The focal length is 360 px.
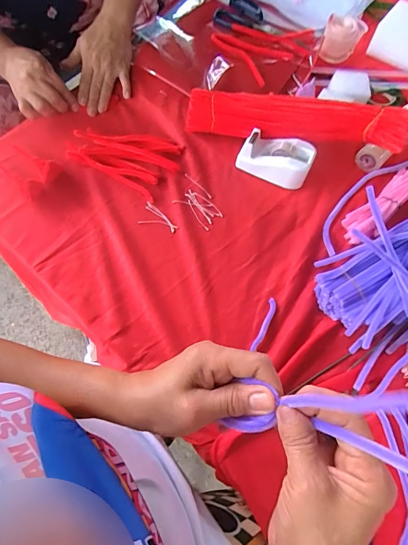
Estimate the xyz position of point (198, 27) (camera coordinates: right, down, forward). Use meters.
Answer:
(-0.012, -0.477, 0.719)

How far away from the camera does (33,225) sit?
1.645 ft

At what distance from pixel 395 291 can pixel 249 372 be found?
272 millimetres

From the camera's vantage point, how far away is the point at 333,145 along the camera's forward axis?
0.553 metres

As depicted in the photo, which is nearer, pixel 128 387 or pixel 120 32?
pixel 128 387

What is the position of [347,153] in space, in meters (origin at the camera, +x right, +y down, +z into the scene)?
(0.211, -0.175, 0.551)

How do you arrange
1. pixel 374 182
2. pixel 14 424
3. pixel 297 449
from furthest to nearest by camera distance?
pixel 374 182 → pixel 297 449 → pixel 14 424

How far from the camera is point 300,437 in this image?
0.227 m

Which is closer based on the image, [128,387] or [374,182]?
[128,387]

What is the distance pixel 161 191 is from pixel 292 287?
24.1 centimetres

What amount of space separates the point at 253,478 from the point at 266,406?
195 mm

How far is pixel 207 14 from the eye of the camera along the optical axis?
71.3 cm

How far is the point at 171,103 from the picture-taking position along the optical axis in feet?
1.979

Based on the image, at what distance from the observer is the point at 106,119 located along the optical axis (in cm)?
60.2

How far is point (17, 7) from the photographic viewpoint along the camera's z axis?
0.683m

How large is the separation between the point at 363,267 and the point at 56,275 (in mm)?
398

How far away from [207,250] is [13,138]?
373mm

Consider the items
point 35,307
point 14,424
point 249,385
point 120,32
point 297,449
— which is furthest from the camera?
point 35,307

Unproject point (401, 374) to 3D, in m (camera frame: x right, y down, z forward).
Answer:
(0.236, 0.123, 0.441)

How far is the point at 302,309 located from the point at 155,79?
463mm

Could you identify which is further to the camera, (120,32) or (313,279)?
(120,32)

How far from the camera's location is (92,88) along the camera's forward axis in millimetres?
603

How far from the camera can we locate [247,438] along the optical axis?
0.389 m
